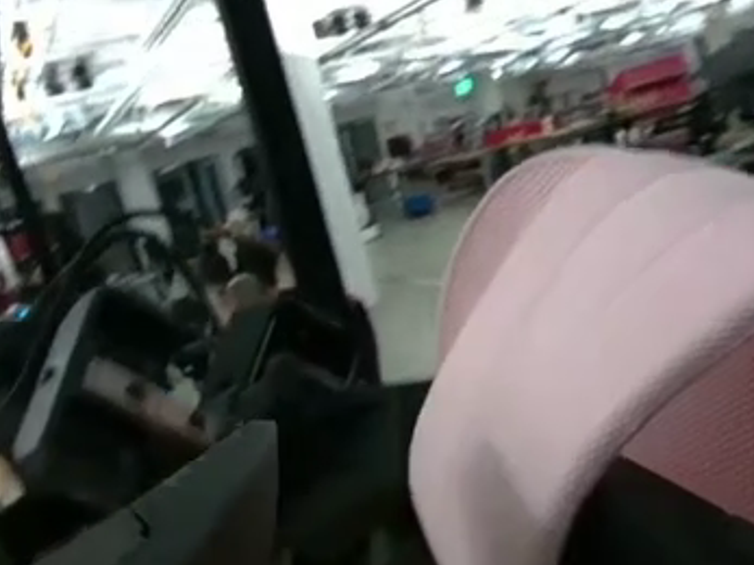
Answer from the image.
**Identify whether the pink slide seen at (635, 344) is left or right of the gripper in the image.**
right

